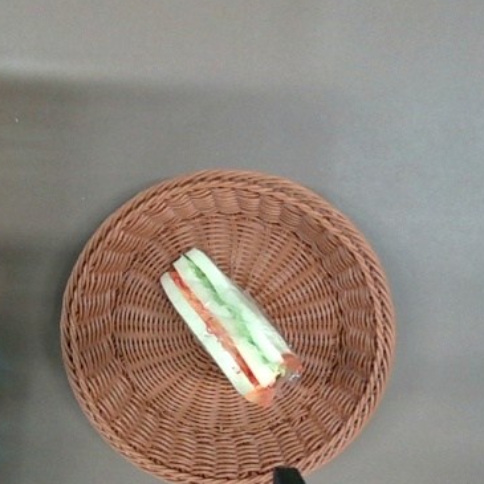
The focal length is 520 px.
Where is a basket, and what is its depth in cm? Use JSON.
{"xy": [129, 399], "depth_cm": 50.1}
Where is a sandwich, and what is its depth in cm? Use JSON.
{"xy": [228, 328], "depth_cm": 40.5}
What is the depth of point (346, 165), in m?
0.47
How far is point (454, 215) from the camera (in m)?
0.47
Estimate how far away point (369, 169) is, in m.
0.47
